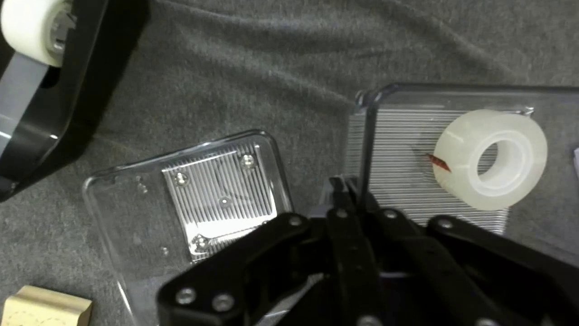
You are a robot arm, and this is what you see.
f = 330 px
What's the 3D distance pixel (124, 251) to pixel (259, 170)?
Answer: 12.6 cm
What's the 3D distance pixel (154, 62) to pixel (38, 25)?
Answer: 7.4 cm
What's the 3D distance the whitish tape roll at pixel (490, 158) to pixel (109, 293)?
Answer: 29.8 cm
What's the 3D distance pixel (327, 280) to pixel (466, 151)?
Answer: 13.7 cm
Between pixel (38, 25) and pixel (154, 62), which is nearer the lens?
Answer: pixel (38, 25)
Is the whitish tape roll at pixel (490, 158) located more distant from the camera compared to pixel (124, 251)?
Answer: no
Is pixel (109, 293) farther from the camera than pixel (466, 151)?
Answer: yes
How far is pixel (327, 280) from me, looking through this camera?
Answer: 9.5 cm
